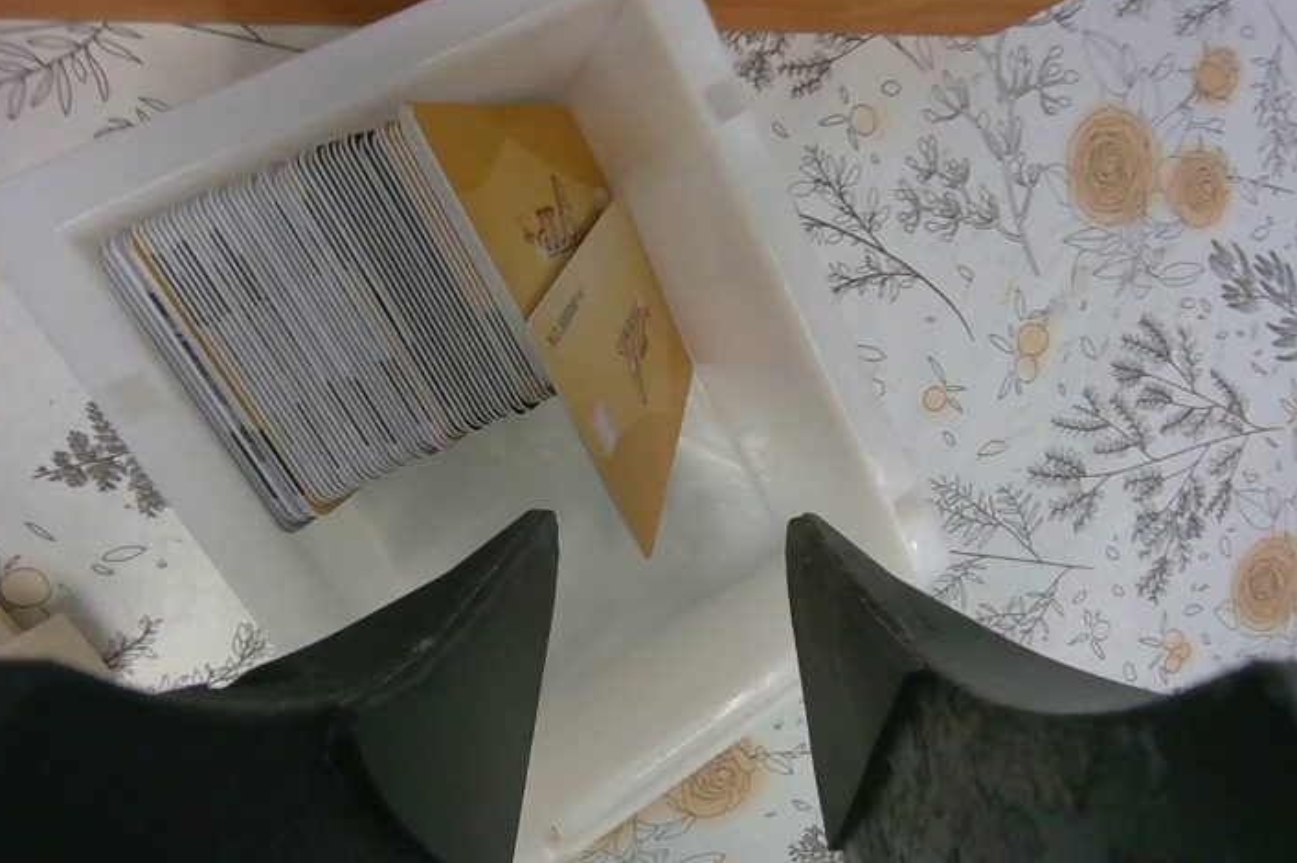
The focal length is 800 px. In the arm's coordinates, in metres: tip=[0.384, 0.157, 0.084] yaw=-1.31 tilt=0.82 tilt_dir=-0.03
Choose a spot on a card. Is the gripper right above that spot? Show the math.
Card: pixel (605, 331)
Spot straight below the gripper: (653, 516)
Error right in the image ≈ -0.006 m
Error up in the image ≈ 0.038 m
Image right, in the arm's axes = (cos(yaw), sin(yaw)) = (cos(-1.31), sin(-1.31)) = (0.258, -0.966)
Image up, in the arm's axes = (-sin(yaw), cos(yaw)) = (0.966, 0.258)
Move = error right * image right + error up * image up = -0.006 * (0.258, -0.966) + 0.038 * (0.966, 0.258) = (0.035, 0.016) m
Target = tip + move = (0.384, 0.157) + (0.035, 0.016) = (0.419, 0.173) m
Length of the move = sqrt(0.035^2 + 0.016^2) = 0.038 m
Lined up (within 0.02 m)? 0.038 >= 0.02, so no
